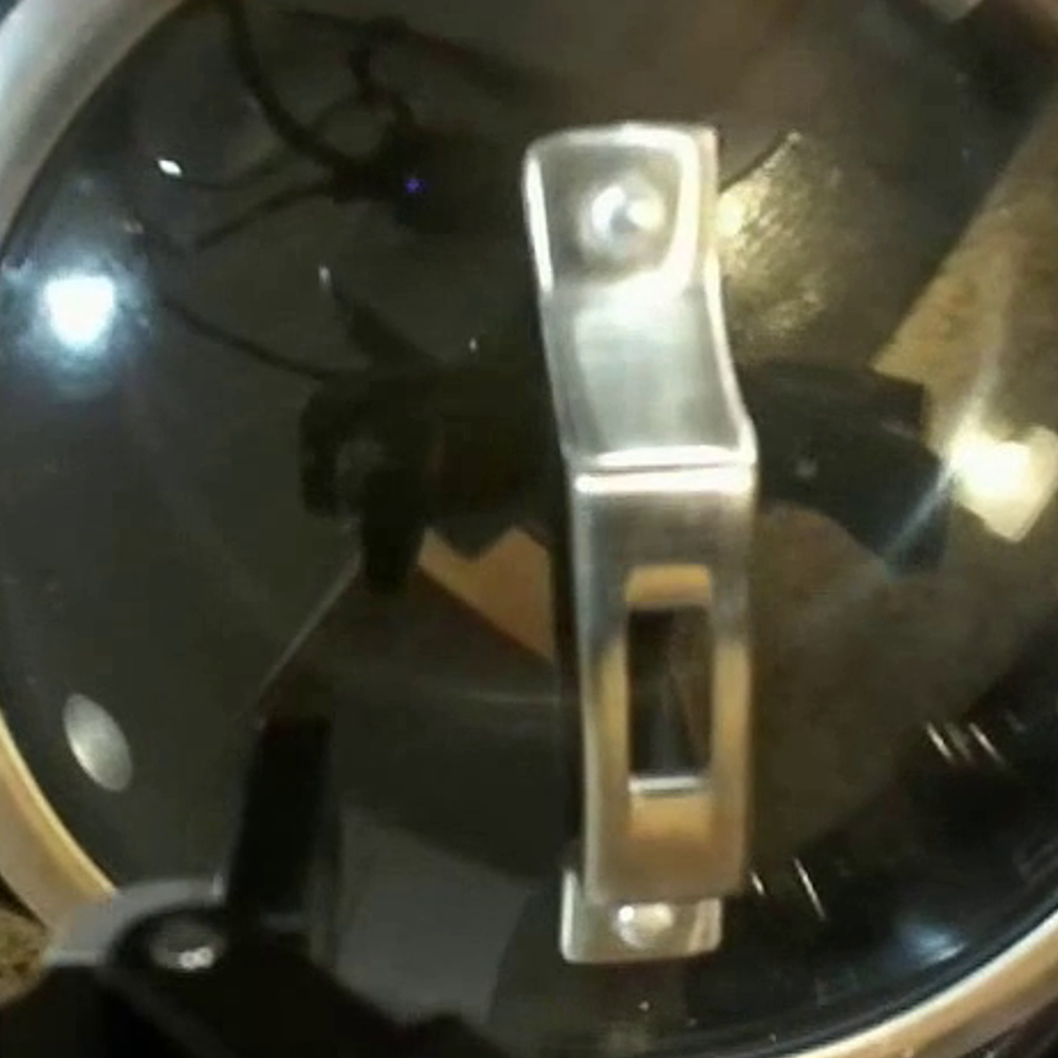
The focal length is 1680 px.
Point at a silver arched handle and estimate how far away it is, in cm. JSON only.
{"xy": [652, 485], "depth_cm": 16.3}
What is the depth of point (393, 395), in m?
0.206
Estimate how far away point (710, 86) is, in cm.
19.2
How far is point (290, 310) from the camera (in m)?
0.200
